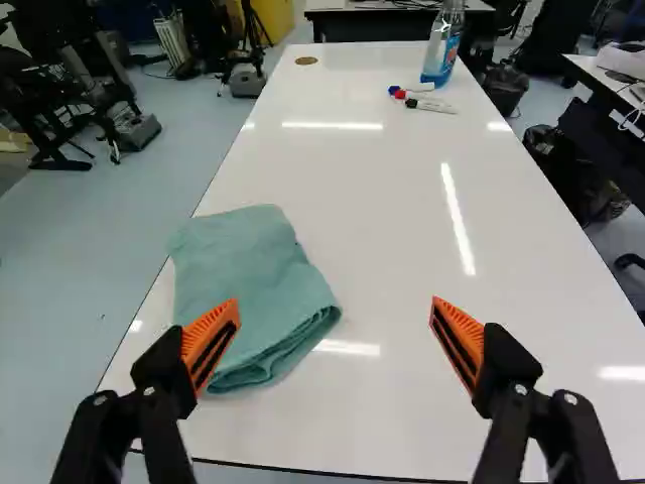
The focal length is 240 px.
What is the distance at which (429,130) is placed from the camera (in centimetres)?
51.1

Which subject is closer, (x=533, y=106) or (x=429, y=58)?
(x=429, y=58)

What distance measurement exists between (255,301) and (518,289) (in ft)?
1.009

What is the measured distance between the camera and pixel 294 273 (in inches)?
10.93

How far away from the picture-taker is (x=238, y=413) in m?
0.207

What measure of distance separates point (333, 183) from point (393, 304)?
23.0cm

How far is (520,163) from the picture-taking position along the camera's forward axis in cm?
44.7

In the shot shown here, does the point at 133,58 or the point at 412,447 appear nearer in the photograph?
the point at 412,447

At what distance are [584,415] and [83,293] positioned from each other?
1737mm

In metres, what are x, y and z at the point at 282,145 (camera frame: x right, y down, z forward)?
(-0.098, -0.209, 0.476)

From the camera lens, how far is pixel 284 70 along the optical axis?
2.336ft

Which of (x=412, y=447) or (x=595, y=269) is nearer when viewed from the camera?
(x=412, y=447)

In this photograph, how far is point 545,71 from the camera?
250.1cm

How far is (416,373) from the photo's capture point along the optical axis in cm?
22.6

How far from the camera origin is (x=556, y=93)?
2280 mm

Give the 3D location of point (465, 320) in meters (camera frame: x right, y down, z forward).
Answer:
(0.080, 0.041, 0.144)

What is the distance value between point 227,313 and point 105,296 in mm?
1460

